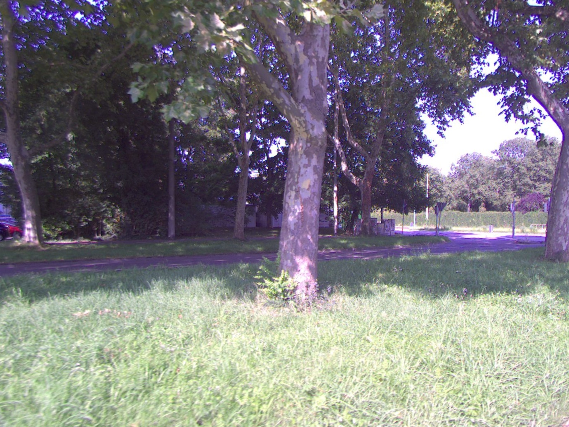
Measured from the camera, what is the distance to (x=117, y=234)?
25.7 metres

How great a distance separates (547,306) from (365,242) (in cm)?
1815

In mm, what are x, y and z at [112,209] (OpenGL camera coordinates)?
(-10569, 188, -25745)

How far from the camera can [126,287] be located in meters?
6.95

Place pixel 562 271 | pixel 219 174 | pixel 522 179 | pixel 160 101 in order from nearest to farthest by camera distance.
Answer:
pixel 160 101, pixel 562 271, pixel 219 174, pixel 522 179

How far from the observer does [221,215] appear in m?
41.5

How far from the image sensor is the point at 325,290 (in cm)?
664

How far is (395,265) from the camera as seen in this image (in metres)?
9.26

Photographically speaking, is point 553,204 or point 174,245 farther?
point 174,245

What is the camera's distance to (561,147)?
1123cm

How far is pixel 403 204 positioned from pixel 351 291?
103 feet

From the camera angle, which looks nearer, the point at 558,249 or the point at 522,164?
the point at 558,249

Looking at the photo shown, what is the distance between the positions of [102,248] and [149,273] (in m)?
10.9

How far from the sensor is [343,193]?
32894 mm

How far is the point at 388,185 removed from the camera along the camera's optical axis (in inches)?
1271

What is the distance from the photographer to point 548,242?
11999 millimetres

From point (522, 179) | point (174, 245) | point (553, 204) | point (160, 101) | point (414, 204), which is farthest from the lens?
point (522, 179)

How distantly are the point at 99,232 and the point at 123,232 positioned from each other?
3489mm

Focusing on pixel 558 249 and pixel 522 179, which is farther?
pixel 522 179

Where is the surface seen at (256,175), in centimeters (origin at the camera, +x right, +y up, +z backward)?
(-248, 320, -3635)

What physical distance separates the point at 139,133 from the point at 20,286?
21.8m

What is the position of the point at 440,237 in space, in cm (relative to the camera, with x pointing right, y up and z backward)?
(1191, -178, -3028)

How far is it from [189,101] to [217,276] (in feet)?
13.8
